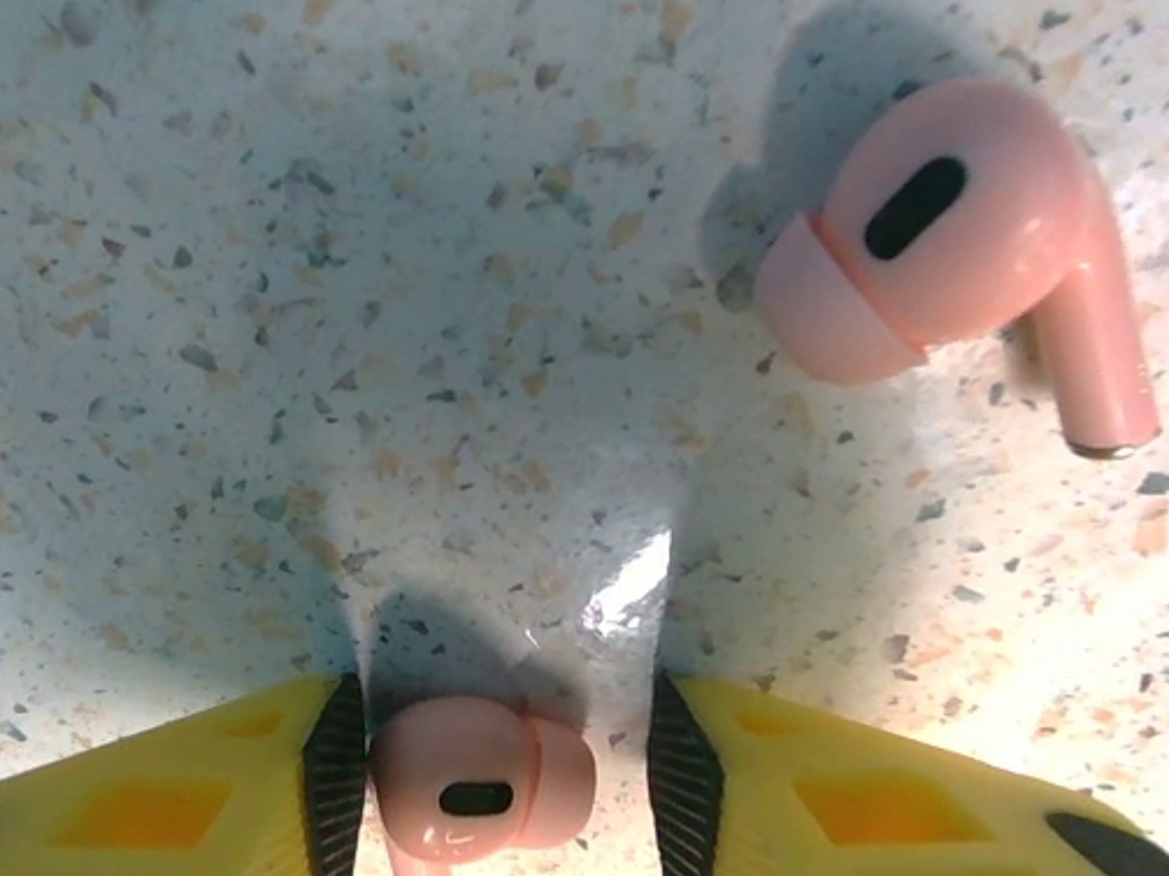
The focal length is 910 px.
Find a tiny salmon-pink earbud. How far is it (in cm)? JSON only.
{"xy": [477, 781], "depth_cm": 8.6}
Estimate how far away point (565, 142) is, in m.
0.066
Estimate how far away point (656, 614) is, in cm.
8.5
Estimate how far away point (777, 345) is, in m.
0.072
